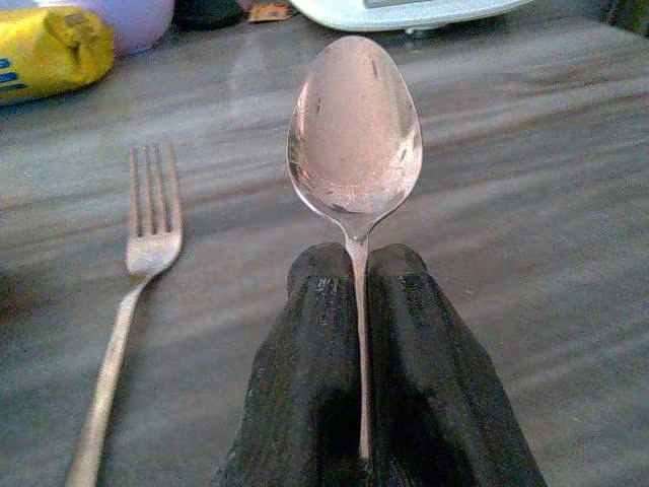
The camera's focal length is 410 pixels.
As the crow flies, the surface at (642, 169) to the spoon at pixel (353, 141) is 14.5 cm.
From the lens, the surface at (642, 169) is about 18.1 cm away.
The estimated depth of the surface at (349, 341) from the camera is 6.6 cm.
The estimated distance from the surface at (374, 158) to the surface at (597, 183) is 11.9 cm.
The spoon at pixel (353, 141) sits 12.3 cm from the camera.
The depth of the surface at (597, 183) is 17.9 cm.
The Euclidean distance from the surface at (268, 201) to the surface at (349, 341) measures 13.4 cm.
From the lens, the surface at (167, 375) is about 12.6 cm away.
